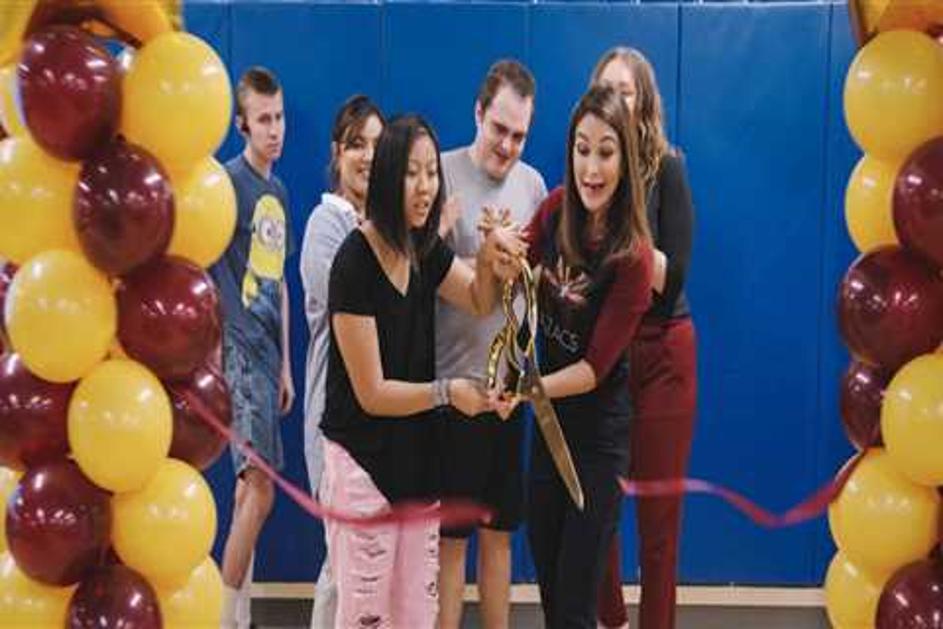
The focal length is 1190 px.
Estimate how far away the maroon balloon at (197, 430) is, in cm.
218.8
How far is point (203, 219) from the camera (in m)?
2.17
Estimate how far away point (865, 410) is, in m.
2.21
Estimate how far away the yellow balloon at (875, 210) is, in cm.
220.7
